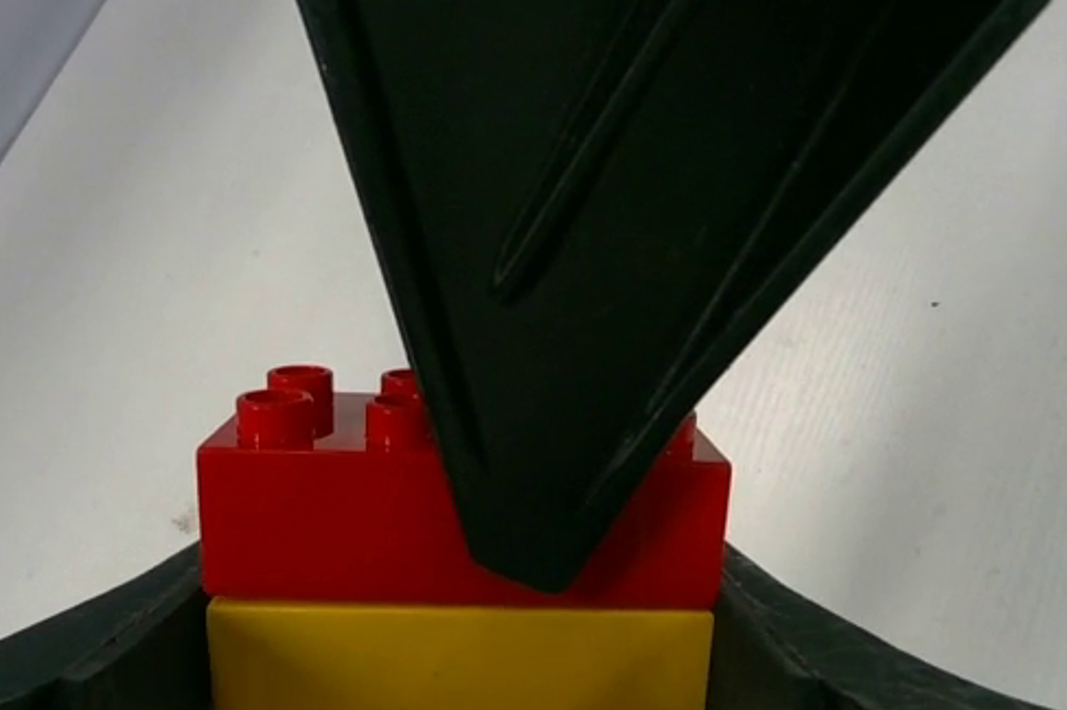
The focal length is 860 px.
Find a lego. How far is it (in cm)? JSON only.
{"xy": [301, 671], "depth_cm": 11.2}
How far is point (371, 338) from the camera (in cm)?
40.3
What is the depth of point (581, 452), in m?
0.093
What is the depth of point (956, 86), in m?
0.069
